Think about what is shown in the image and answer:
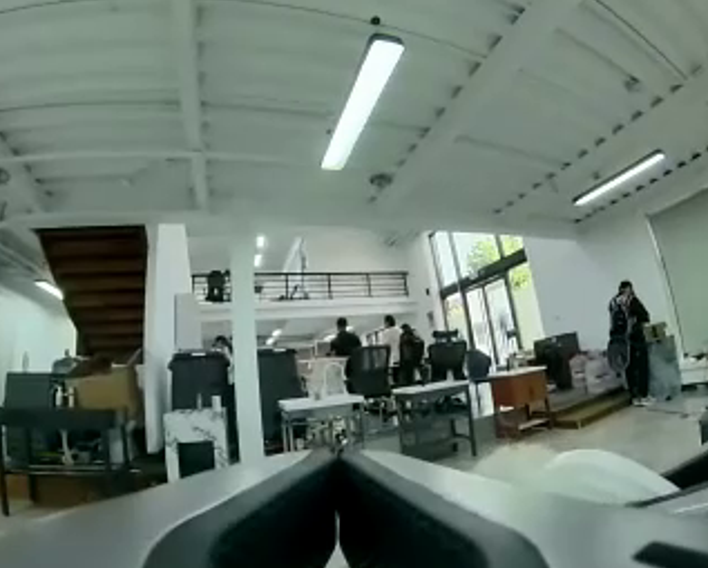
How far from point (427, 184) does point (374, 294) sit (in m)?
2.58

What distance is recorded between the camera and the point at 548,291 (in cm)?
557.0

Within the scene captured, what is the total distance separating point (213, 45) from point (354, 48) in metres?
0.86

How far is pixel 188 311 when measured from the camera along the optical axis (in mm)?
4118

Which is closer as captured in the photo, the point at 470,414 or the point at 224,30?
the point at 224,30

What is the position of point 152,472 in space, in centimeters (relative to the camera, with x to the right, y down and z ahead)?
(-167.9, 161.7, 236.0)

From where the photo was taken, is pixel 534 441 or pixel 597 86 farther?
pixel 534 441

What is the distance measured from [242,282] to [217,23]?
218.9 cm

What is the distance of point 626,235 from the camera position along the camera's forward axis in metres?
4.41

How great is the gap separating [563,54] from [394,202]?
6.997ft

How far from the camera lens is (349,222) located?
3.78 m

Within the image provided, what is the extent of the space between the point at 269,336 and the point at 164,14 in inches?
210.41

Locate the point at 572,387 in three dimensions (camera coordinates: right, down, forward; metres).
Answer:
(3.381, 1.598, 4.634)

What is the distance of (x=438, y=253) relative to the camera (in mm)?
5921

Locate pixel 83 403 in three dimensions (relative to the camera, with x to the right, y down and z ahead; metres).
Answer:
(-2.282, 1.035, 2.285)

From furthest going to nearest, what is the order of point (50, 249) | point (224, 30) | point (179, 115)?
point (50, 249)
point (179, 115)
point (224, 30)

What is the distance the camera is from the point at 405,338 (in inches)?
169.23

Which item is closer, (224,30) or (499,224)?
(224,30)

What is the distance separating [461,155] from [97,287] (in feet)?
14.72

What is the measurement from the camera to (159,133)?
7.489ft

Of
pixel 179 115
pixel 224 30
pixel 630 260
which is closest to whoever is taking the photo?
pixel 224 30

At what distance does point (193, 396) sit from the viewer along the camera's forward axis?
287.4cm

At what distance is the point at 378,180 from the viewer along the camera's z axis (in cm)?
273.7
